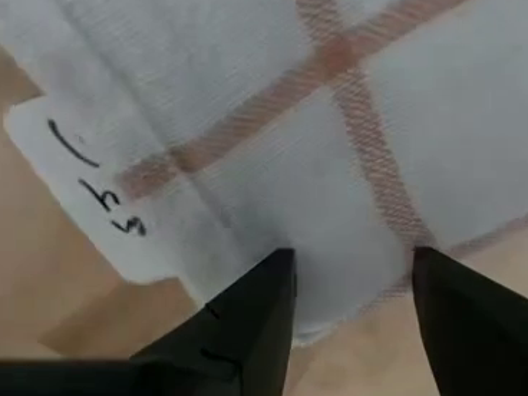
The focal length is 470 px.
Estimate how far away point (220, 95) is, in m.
0.099
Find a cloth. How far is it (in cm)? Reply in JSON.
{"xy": [349, 95], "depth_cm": 10.3}
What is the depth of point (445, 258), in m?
0.099
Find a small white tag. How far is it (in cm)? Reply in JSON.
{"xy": [43, 128], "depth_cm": 9.8}
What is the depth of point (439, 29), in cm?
9.7
